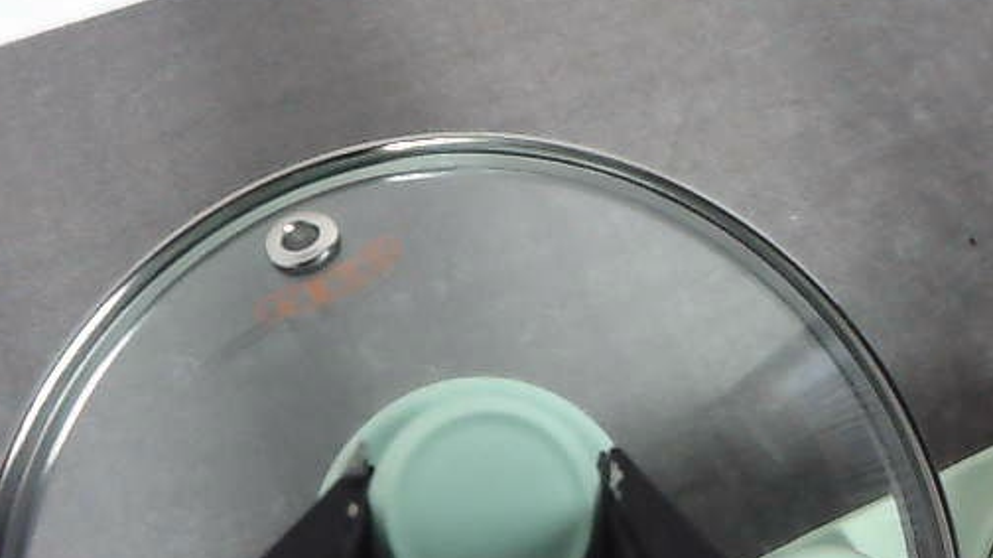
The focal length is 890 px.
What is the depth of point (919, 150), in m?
0.450
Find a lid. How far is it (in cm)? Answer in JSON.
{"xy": [186, 413], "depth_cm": 16.9}
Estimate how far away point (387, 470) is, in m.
0.108
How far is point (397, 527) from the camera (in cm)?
10.5
